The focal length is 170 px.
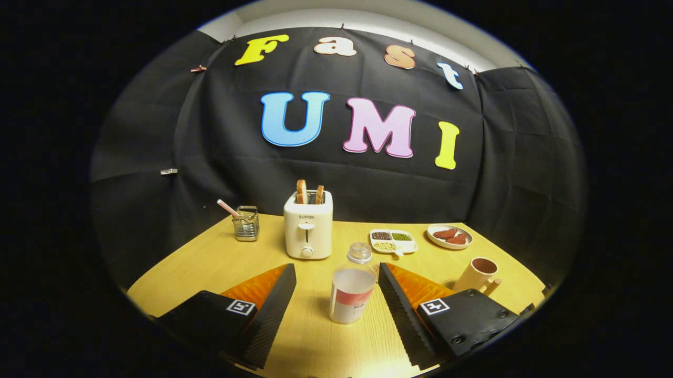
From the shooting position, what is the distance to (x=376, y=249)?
47.8cm

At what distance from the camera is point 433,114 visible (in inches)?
28.63

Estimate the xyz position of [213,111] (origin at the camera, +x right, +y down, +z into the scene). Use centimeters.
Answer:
(-62.7, -47.9, 57.0)

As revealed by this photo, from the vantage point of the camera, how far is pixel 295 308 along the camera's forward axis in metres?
0.240

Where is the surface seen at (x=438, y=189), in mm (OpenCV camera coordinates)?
(529, -38, 825)

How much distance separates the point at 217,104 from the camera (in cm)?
56.6

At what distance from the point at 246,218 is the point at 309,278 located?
0.262m

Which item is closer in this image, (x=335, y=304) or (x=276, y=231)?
(x=335, y=304)

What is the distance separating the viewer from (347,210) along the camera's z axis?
787mm

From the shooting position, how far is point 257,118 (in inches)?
25.06

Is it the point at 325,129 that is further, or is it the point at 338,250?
the point at 325,129

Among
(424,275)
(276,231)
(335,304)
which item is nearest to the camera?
(335,304)

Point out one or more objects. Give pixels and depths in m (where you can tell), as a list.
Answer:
- wire holder (246, 223)
- wooden table (210, 262): 0.309 m
- tan cup (477, 275)
- white toaster (307, 224): 0.376 m
- clear plastic bottle (352, 288)

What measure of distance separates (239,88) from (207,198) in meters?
0.646

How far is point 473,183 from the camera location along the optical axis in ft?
2.810

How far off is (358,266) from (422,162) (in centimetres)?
76.5

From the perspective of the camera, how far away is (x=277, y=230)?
1.854ft

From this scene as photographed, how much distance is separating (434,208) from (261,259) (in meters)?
0.867
